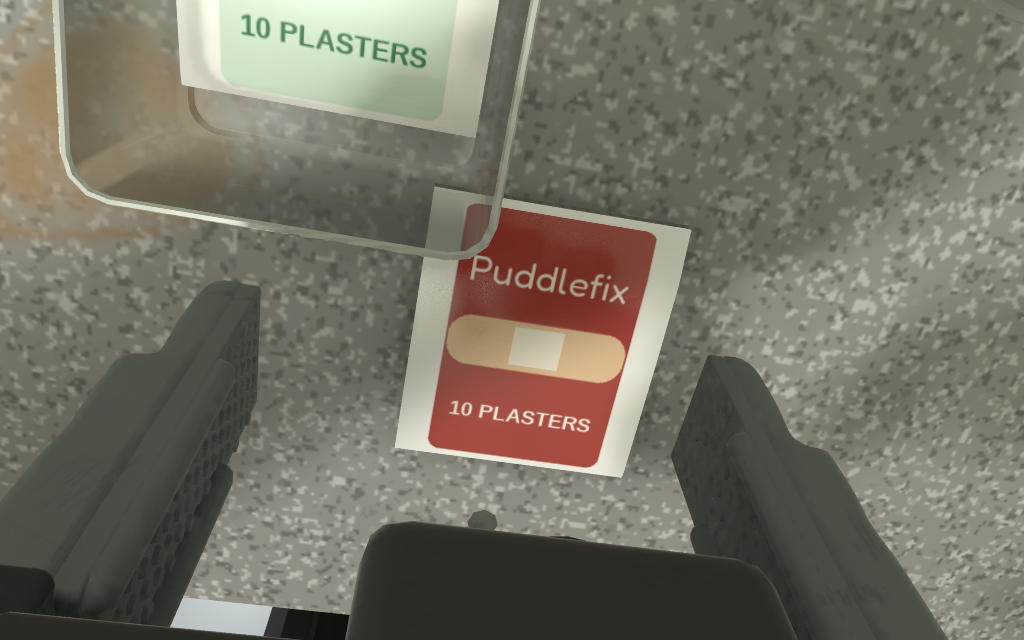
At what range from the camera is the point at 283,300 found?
22.3cm

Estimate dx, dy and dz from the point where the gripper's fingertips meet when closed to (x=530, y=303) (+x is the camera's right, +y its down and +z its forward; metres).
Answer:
(0.012, -0.017, 0.059)

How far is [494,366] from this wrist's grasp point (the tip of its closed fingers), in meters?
0.066

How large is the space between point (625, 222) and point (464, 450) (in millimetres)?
87

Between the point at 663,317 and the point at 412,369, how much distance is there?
0.250ft

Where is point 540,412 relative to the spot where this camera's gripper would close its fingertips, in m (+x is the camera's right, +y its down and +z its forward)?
(0.015, 0.017, 0.074)

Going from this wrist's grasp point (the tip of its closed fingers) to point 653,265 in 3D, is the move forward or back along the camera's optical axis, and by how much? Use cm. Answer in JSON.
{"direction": "forward", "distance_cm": 5.8}

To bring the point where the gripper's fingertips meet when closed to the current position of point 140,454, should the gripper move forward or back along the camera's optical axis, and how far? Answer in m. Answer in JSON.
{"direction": "back", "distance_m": 0.058}

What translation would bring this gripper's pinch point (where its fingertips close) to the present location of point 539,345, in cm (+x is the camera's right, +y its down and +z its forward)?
(1.5, -0.4, 6.4)

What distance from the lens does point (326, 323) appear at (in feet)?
0.743

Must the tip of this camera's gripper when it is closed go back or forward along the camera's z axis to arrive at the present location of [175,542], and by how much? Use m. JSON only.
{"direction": "back", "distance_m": 0.045}

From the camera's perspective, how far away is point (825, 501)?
11.8cm

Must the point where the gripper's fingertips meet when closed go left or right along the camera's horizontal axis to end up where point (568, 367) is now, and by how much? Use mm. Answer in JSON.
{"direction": "right", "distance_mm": 24}

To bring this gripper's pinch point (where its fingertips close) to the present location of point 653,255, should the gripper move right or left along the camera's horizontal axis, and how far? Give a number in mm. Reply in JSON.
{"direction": "right", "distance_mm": 47}

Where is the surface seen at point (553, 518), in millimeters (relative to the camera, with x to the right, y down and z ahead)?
(14, 69, 261)

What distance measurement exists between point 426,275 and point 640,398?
3.01 inches

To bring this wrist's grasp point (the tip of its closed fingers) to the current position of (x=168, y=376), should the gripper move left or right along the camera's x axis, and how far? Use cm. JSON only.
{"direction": "left", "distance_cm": 4.6}

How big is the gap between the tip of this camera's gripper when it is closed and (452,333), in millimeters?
63

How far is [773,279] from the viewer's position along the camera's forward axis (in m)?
0.228

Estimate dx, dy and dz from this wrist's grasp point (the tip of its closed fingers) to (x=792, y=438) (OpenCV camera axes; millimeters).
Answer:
(56, 9, -25)
